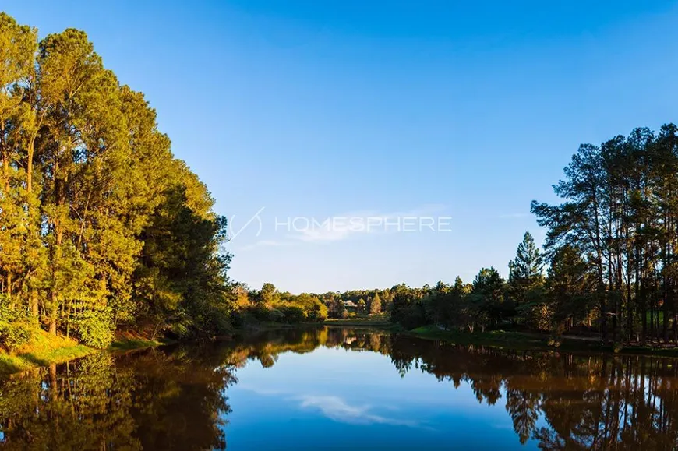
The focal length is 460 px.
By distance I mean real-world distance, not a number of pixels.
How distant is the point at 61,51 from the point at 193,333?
92.7ft

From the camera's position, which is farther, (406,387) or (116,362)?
(116,362)

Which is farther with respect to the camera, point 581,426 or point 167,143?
point 167,143

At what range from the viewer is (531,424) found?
11.9 metres

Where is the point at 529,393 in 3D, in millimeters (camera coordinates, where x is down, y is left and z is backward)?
(5921, -6702, -16094)

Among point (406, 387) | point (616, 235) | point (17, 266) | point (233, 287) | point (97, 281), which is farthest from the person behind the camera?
point (233, 287)

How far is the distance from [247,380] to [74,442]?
9999mm

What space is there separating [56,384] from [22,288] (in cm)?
980

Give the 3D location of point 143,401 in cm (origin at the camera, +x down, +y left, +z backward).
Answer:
(527, 585, -1370)

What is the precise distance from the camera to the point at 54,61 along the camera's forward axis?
25.3 meters

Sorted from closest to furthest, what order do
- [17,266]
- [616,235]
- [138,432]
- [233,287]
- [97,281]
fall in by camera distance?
1. [138,432]
2. [17,266]
3. [97,281]
4. [616,235]
5. [233,287]

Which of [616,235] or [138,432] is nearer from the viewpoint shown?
[138,432]

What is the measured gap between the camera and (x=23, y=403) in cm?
1282

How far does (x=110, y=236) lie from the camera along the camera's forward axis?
2833 cm

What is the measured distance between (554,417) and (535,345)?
29.7 m

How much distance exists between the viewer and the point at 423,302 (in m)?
76.7

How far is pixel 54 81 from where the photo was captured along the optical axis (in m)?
25.4

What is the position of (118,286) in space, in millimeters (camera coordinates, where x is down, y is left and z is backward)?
(3986, 14435, -30000)

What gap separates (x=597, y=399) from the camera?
14.9m

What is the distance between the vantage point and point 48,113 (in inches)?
1035

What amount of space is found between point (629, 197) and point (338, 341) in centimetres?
3230

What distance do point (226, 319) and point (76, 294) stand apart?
22.0m

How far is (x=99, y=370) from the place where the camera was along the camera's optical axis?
65.6ft
